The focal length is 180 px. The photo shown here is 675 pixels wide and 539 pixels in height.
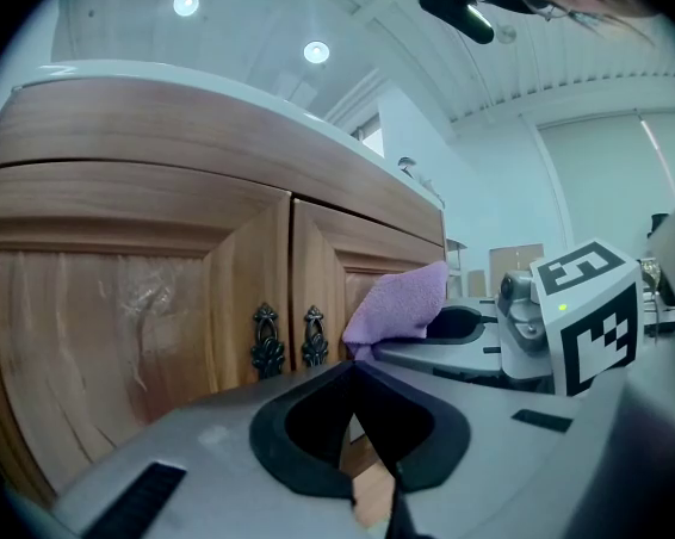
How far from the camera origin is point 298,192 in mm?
126

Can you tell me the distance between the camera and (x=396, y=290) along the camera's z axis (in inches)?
5.19

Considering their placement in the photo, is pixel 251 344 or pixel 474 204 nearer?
pixel 251 344

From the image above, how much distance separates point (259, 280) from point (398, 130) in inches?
149.38

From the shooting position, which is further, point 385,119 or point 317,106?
point 317,106

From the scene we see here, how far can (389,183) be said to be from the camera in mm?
199

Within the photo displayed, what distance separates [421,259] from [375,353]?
0.154 metres

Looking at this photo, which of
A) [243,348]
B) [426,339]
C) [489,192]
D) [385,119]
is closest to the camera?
[243,348]

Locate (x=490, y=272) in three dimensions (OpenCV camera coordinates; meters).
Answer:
(1.675, 0.027, 1.590)

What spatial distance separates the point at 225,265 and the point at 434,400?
12.2 centimetres

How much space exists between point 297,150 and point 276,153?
0.019 m

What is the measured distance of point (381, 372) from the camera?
8.6 cm

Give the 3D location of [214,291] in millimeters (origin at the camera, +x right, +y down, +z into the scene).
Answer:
(-70, 12, 92)

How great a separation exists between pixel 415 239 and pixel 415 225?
0.064 ft

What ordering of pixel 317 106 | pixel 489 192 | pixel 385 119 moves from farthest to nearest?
1. pixel 317 106
2. pixel 385 119
3. pixel 489 192

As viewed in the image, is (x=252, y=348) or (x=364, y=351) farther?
(x=364, y=351)

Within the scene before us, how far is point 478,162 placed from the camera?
1684mm

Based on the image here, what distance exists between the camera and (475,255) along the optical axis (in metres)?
1.741

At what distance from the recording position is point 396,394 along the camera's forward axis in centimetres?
6.6

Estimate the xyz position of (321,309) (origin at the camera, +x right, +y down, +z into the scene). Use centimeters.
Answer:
(-1.2, 2.9, 13.0)

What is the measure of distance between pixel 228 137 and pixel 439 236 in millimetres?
309

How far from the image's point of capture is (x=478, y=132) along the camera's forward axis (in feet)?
5.303

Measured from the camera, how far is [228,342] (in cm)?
9.2
